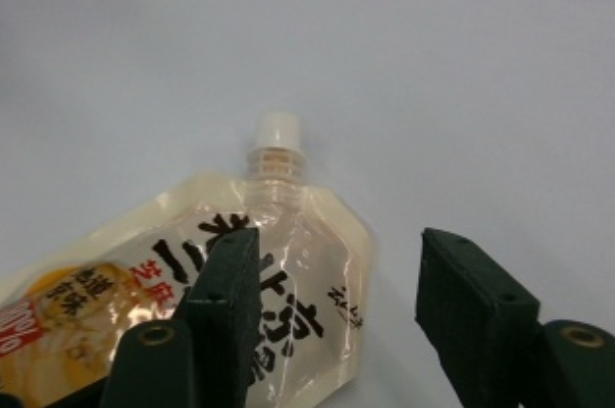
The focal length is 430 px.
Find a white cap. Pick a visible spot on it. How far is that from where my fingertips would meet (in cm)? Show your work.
Where the fingertips would meet: pixel (337, 259), depth ≈ 11.2 cm
White cap: pixel (276, 130), depth ≈ 16.2 cm
Forward = object depth − fingertip depth = 16.2 − 11.2 = 5.0 cm
Right of the fingertips ≈ -1.9 cm
Down from the fingertips ≈ -4.6 cm
Total distance = √(forward² + right² + down²) = √(5.0² + (-1.9)² + (-4.6)²) = 7.1 cm
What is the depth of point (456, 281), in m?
0.080
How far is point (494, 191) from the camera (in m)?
0.178
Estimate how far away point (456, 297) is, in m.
0.080
